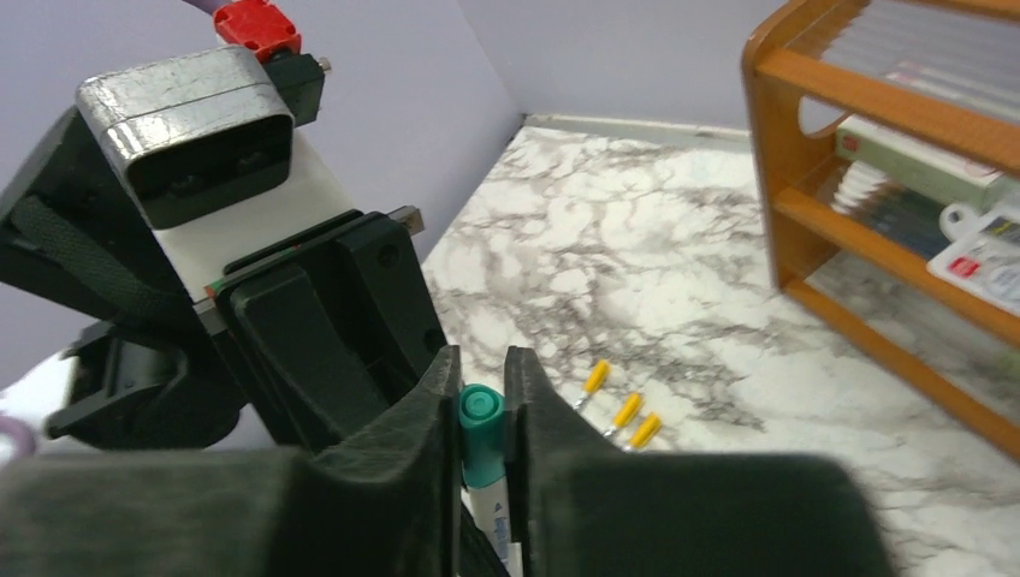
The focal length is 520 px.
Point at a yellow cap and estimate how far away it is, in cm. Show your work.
Pixel: (635, 402)
Opposite edges: (617, 427), (641, 394)
Apparent size = sqrt((641 - 617)^2 + (427 - 394)^2) = 41 px
True size: about 4.3 cm
Distance = focal length * true size / apparent size = 520 * 4.3 / 41 = 54.5 cm
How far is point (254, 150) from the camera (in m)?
0.141
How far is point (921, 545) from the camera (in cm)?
39.6
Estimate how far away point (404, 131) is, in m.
0.802
